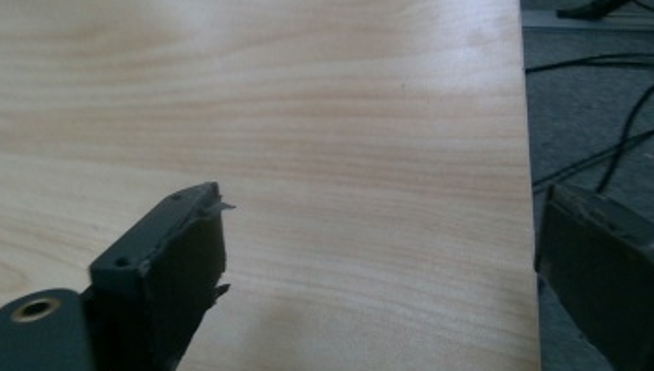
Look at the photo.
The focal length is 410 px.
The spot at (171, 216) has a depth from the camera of 7.9 centimeters.
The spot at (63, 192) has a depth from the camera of 15.2 centimeters.
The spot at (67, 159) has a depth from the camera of 16.2 centimeters.
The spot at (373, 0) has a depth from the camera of 19.8 centimeters.
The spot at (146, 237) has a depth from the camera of 7.2 centimeters.
